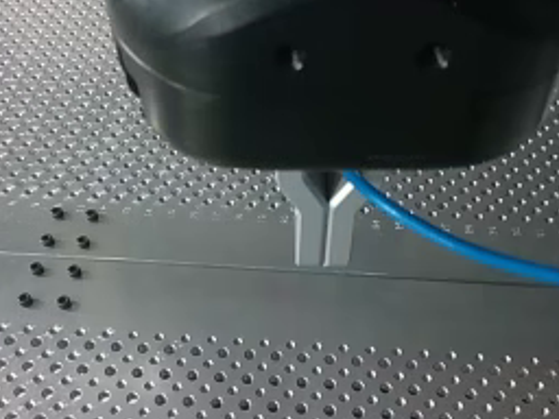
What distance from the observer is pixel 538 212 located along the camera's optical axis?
1.934 feet

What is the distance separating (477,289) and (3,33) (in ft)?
1.89

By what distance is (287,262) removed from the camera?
21.52 inches

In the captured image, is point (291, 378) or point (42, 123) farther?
point (42, 123)

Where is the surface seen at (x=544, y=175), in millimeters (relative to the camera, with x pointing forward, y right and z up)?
(619, 245, 31)

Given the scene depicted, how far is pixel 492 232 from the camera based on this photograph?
0.57m

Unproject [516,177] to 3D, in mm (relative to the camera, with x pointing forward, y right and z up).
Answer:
(615, 218, 29)

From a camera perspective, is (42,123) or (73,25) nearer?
(42,123)

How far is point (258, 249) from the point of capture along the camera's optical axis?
21.82 inches

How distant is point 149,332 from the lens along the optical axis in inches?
19.68

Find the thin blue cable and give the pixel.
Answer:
[477, 254]

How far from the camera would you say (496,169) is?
62.4cm

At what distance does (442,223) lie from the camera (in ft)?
1.90

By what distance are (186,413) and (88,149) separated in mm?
287

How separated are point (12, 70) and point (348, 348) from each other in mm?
468

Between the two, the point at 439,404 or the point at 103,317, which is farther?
the point at 103,317

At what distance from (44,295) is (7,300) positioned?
2.8 centimetres

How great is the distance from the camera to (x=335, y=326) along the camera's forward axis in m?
0.51
